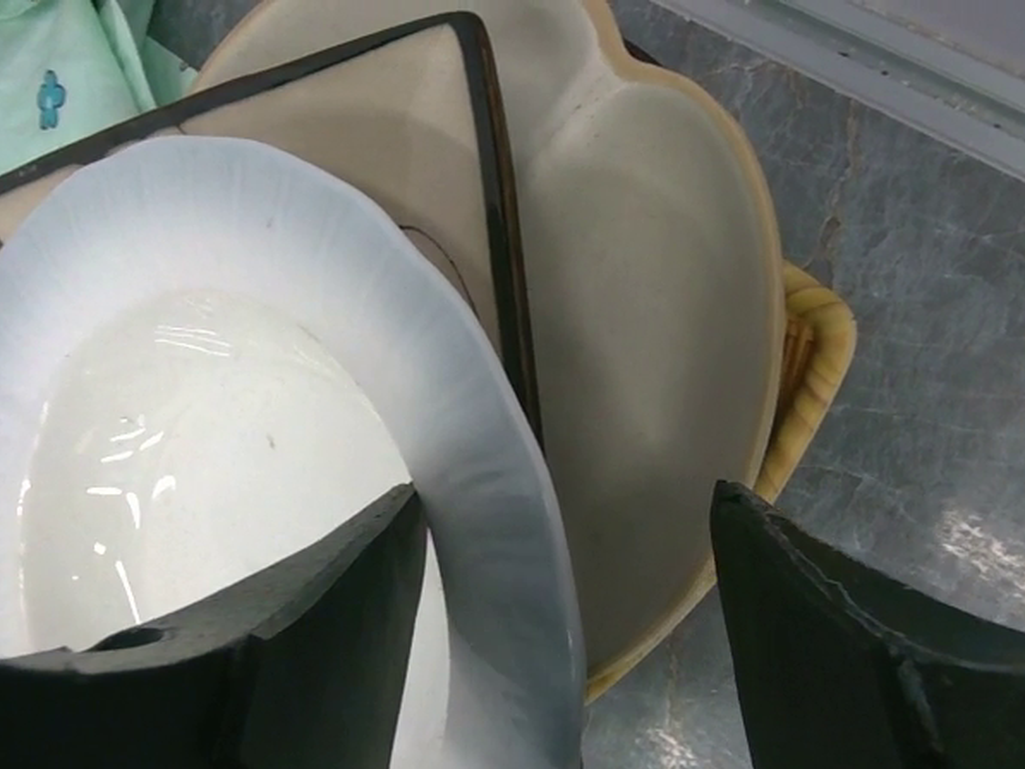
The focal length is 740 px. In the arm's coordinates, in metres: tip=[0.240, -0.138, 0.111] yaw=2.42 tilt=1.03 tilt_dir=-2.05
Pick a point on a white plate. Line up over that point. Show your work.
White plate: pixel (213, 299)
Spot straight below the gripper: (568, 497)
Error right in the image ~ -0.079 m
Error up in the image ~ 0.045 m
Image right, in the arm's axes = (cos(yaw), sin(yaw)) = (cos(2.42), sin(2.42)) = (-0.751, 0.661)
Image up, in the arm's axes = (-sin(yaw), cos(yaw)) = (-0.661, -0.751)
Move = error right * image right + error up * image up = -0.079 * (-0.751, 0.661) + 0.045 * (-0.661, -0.751) = (0.030, -0.086) m
Target = tip + move = (0.240, -0.138) + (0.030, -0.086) = (0.270, -0.224) m
Distance to move = sqrt(0.030**2 + (-0.086)**2) = 0.091 m
Lined up already (within 0.02 m)? 0.091 >= 0.02, so no
